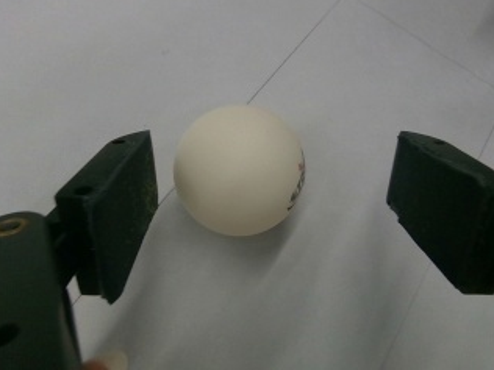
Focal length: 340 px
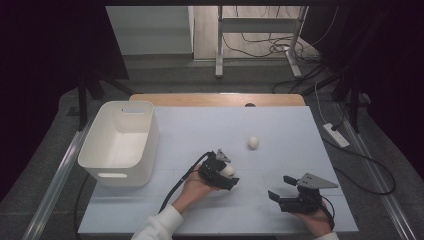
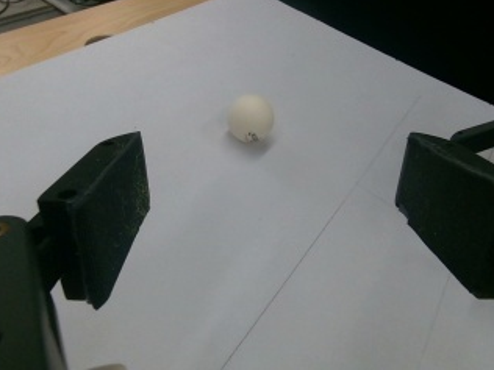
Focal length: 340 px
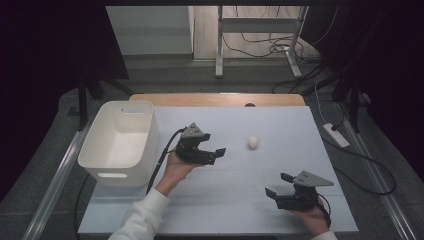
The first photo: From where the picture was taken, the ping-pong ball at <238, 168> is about 9cm away.
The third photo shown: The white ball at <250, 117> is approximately 4cm in width.
